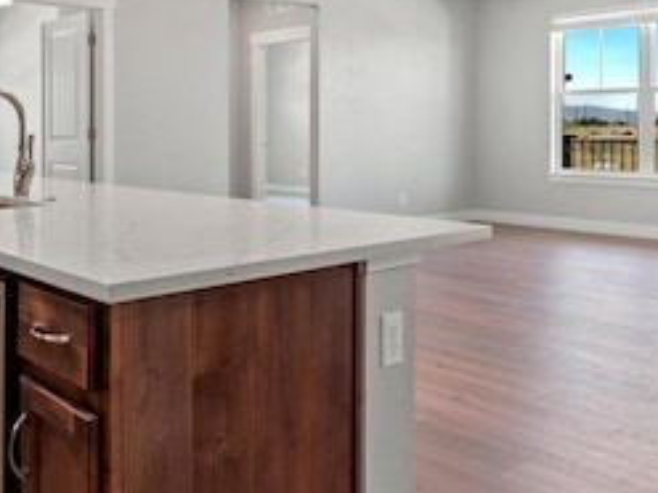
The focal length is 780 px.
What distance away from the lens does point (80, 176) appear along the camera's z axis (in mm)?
5441

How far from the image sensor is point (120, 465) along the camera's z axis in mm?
1229

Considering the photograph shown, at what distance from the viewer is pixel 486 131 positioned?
950 cm

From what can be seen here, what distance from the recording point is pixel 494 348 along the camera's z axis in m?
4.13

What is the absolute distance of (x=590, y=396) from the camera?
11.5ft

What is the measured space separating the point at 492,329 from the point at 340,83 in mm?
3826

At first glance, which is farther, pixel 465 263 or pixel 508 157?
pixel 508 157

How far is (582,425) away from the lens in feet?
10.4

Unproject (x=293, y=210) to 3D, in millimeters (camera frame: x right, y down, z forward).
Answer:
(-108, -103, 2164)

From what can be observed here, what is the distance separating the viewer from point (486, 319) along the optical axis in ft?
15.5

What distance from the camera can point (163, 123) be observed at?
19.4 ft

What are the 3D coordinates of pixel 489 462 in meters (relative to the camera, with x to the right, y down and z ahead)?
(0.48, 0.68, 2.79)

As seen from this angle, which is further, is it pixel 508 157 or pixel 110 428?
pixel 508 157

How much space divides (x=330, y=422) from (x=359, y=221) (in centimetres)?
55

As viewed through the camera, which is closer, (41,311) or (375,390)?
(41,311)

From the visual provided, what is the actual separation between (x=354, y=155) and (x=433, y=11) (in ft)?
6.84

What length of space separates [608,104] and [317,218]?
736 cm

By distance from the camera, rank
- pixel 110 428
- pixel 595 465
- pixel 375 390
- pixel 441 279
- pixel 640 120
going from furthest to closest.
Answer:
pixel 640 120
pixel 441 279
pixel 595 465
pixel 375 390
pixel 110 428

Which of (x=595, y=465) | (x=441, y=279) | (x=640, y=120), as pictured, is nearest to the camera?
(x=595, y=465)

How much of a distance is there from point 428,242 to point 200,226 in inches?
20.3

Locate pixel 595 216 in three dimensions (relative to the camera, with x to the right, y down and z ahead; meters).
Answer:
(2.63, -0.37, 8.82)

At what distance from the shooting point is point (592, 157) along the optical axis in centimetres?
883

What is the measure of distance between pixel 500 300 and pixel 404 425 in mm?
3577
